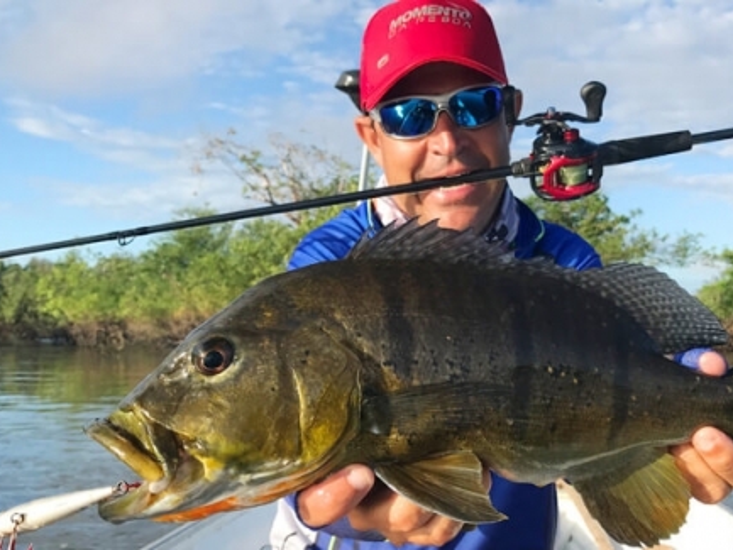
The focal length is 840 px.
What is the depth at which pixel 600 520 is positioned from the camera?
2.24 meters

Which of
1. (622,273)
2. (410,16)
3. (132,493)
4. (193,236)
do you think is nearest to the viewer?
(132,493)

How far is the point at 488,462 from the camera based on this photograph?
6.63ft

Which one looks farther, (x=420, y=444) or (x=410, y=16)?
(x=410, y=16)

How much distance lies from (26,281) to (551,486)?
55.2 meters

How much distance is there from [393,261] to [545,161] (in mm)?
1298

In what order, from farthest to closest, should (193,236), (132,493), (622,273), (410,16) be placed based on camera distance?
1. (193,236)
2. (410,16)
3. (622,273)
4. (132,493)

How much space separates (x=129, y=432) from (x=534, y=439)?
935 mm

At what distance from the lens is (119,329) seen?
48737 millimetres

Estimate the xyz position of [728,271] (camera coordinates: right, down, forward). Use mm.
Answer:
(14886, -140, 33577)

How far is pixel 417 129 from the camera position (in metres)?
3.18

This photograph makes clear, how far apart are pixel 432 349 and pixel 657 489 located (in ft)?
2.58

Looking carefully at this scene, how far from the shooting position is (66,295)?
5252cm

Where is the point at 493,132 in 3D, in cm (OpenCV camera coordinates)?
(50, -56, 331)

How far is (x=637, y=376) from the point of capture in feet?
6.96

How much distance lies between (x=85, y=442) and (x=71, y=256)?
41.6 meters

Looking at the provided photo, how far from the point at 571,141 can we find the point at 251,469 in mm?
1988

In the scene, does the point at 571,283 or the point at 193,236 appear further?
the point at 193,236

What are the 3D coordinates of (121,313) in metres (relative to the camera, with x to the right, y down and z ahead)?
(-13.82, 2.20, 49.11)

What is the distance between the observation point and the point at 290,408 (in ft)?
6.30

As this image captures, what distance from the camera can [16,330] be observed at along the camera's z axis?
5279 centimetres

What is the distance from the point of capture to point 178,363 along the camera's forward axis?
77.9 inches

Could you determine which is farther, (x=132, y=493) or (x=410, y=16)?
(x=410, y=16)
